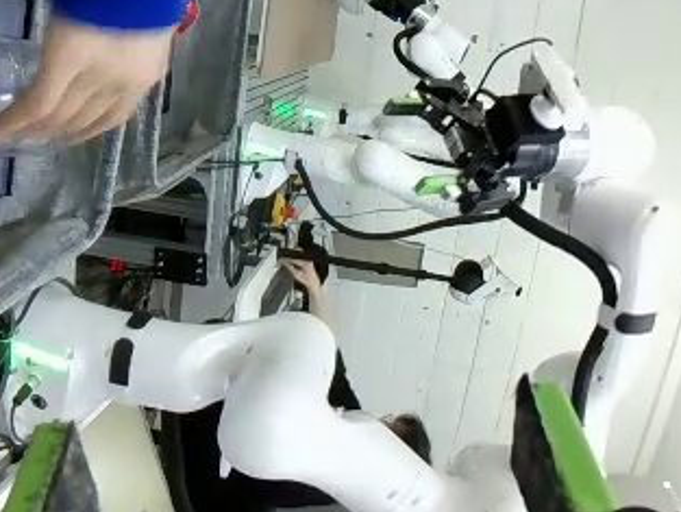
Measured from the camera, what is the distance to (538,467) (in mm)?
126

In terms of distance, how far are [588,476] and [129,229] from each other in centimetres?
218.6

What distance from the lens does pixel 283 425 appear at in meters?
0.833

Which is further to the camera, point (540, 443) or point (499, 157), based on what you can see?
point (499, 157)

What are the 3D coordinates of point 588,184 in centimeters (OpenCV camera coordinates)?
(27.9, -7.8, 85.4)

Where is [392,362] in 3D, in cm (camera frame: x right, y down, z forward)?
(26.0, 52.5, 386.1)

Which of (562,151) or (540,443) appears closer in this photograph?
(540,443)

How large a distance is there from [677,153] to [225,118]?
2931 millimetres

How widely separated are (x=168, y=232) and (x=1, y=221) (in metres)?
1.655

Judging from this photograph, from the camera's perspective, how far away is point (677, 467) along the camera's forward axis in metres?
3.406

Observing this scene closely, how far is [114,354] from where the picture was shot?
90.0 cm

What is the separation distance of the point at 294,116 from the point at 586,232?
1.507 m

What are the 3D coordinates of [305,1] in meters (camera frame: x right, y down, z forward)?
(-0.091, -0.712, 2.130)

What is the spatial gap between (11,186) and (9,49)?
0.112 metres

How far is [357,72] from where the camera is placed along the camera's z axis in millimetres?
3310

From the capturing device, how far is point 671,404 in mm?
3658

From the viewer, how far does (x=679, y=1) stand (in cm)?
313.6

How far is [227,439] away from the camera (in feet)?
2.787

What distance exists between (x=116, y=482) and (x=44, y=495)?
1.136m

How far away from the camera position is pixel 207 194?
198.2 cm
